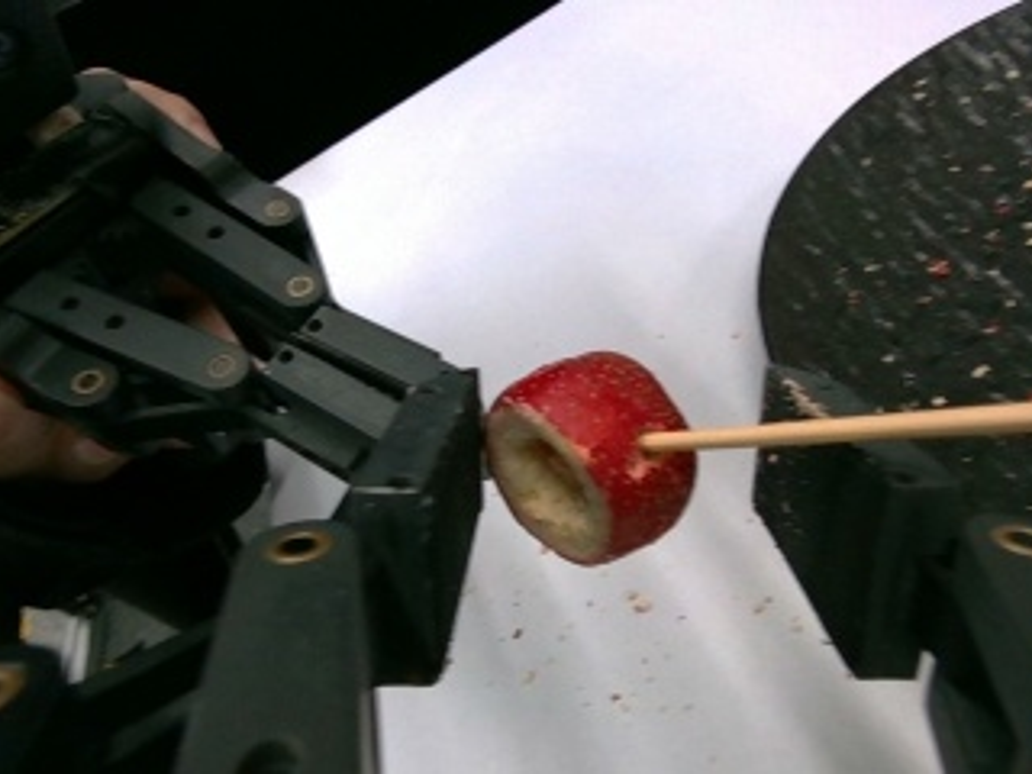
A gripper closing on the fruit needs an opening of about 26 mm.
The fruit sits 84 mm from the camera.
